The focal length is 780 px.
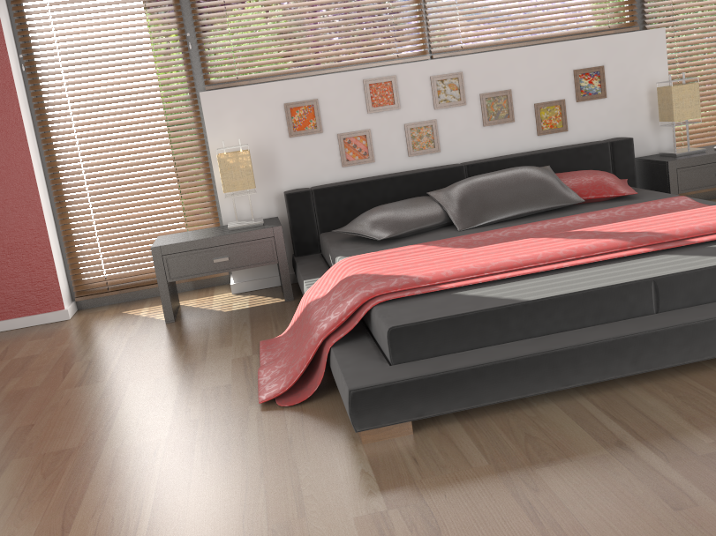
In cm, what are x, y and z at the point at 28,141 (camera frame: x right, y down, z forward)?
(-189, -73, 451)

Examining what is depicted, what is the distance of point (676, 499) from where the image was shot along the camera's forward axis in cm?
187

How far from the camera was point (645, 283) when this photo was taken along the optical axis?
261cm

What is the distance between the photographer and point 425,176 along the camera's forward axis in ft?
15.0

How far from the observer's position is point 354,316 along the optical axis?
9.35ft

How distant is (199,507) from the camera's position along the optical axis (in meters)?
2.19

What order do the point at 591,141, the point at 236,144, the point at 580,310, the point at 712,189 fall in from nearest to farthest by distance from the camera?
the point at 580,310, the point at 236,144, the point at 591,141, the point at 712,189

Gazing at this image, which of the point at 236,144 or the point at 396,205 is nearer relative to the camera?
the point at 396,205

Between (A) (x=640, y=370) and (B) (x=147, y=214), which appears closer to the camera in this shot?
(A) (x=640, y=370)

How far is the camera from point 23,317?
465cm

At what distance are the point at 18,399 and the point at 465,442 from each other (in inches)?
79.8

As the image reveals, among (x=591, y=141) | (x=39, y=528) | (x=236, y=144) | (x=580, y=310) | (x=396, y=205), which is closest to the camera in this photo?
(x=39, y=528)

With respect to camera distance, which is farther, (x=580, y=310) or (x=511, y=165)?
(x=511, y=165)

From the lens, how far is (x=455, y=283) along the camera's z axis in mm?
2844

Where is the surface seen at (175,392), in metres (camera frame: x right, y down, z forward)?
(-0.73, 0.50, 3.14)

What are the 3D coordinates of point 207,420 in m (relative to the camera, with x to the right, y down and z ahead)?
(-0.53, 0.54, 2.80)

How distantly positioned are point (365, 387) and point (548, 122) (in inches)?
118

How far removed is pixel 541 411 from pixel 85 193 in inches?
131

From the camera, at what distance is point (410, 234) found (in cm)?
398

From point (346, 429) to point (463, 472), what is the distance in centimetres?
51

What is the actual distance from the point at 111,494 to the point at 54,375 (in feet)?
4.70

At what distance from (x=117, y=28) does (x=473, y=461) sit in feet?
11.6

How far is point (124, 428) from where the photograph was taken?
9.36 feet
